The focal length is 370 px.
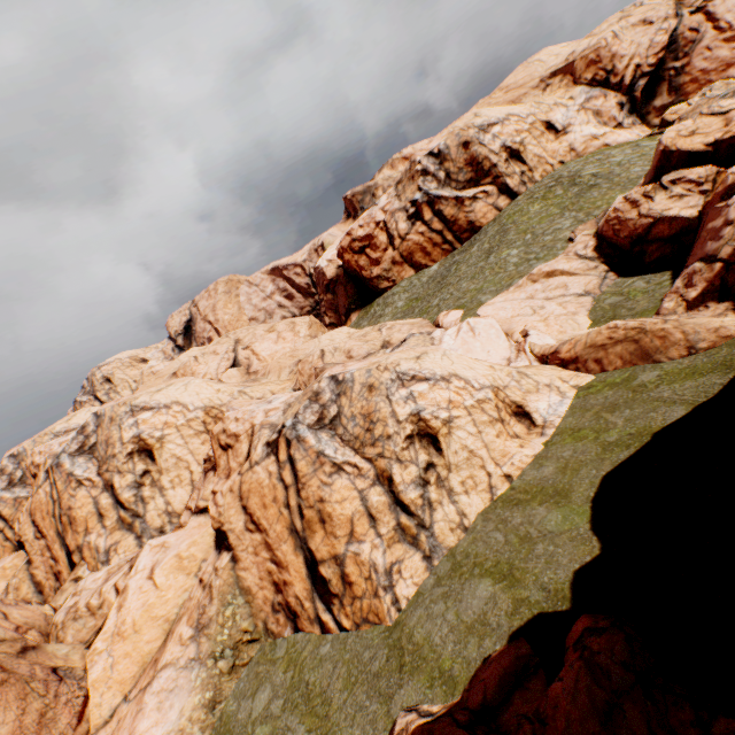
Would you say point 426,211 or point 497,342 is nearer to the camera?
point 497,342

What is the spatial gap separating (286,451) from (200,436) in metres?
18.8

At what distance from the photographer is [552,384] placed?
16.7 m

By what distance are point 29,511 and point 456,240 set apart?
54750 millimetres

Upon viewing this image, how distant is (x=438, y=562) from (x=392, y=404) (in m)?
5.86

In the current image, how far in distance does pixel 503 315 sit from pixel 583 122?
46.1 meters

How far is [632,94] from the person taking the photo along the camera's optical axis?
50.8 metres

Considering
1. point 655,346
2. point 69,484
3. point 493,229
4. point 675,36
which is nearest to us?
point 655,346

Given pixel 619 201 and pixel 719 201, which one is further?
pixel 619 201

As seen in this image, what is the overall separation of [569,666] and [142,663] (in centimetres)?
1772

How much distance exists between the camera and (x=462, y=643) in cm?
985

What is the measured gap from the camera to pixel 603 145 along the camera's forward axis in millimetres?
49469

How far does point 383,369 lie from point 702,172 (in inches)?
838

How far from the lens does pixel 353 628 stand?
1298cm

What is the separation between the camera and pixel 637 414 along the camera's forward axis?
12.8 metres

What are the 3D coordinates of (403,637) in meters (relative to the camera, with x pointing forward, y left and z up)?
(11.27, -1.11, -8.29)

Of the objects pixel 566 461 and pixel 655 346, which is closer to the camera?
pixel 566 461

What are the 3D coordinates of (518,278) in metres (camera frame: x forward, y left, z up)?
(29.55, -12.14, 7.16)

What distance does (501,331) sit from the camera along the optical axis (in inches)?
837

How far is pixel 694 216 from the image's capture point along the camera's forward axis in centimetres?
1945

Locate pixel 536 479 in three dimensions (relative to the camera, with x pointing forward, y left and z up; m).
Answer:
(13.19, -6.08, -4.02)

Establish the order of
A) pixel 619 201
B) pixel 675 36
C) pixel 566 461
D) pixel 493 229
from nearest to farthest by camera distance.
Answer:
pixel 566 461, pixel 619 201, pixel 493 229, pixel 675 36

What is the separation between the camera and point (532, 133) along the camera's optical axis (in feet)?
161
